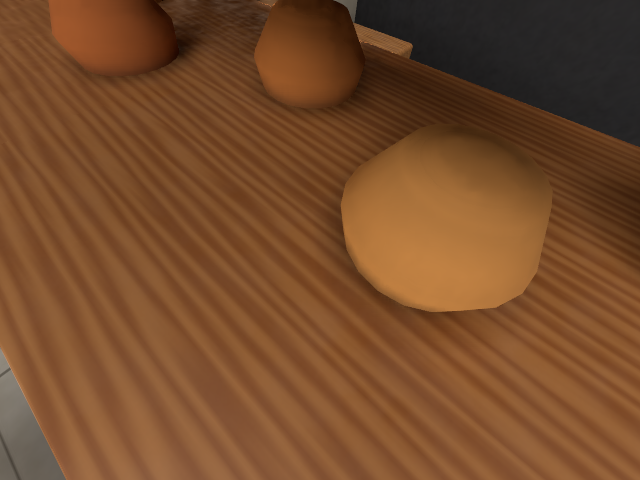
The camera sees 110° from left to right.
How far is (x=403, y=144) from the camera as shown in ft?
0.636

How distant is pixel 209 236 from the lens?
25.8 cm

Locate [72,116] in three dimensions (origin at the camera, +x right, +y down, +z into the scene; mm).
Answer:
(-389, -194, 355)

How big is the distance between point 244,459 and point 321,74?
463 mm

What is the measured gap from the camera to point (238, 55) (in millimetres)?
487

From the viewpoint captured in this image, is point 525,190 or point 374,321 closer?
point 525,190

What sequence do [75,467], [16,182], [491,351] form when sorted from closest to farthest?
1. [75,467]
2. [491,351]
3. [16,182]

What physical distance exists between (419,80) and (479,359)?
1.703ft

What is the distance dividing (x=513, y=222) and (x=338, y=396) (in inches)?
7.39

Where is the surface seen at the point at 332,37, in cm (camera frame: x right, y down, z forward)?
(1.9, -30.3, 33.8)

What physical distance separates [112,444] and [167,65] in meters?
0.593

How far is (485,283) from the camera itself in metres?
0.174

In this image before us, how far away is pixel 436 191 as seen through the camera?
0.543 ft

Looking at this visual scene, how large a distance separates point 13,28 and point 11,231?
619 millimetres

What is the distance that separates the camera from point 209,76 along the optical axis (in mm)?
437

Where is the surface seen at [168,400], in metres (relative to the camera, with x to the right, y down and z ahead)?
(-0.121, 0.129, 0.181)

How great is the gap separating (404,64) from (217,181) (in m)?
0.497

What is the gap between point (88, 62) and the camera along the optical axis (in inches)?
15.80

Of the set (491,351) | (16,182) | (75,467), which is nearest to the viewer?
(75,467)

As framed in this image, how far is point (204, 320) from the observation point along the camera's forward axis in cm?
21.3

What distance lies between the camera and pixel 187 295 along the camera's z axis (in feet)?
0.733

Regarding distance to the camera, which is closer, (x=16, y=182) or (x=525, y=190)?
(x=525, y=190)

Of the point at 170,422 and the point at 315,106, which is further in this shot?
the point at 315,106
